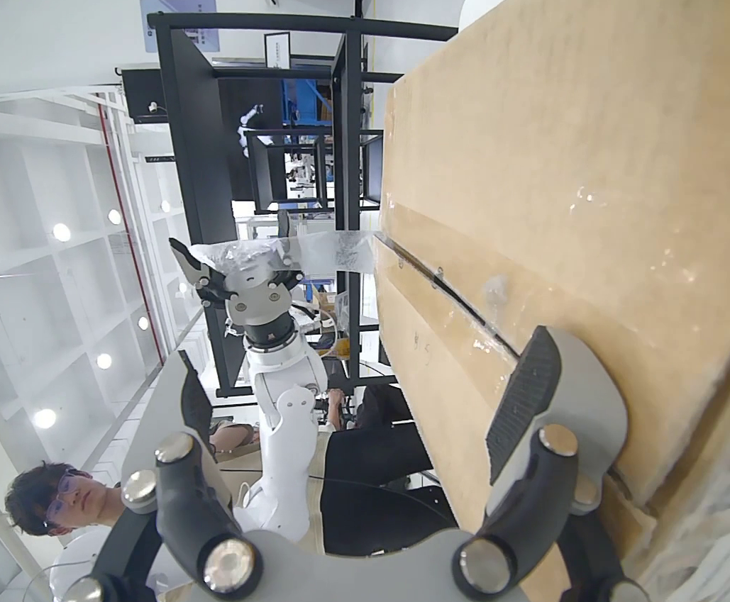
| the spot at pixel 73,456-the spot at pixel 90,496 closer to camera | the spot at pixel 90,496 |
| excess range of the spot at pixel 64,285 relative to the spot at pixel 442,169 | 3.58 metres |
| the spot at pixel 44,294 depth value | 3.53 metres |
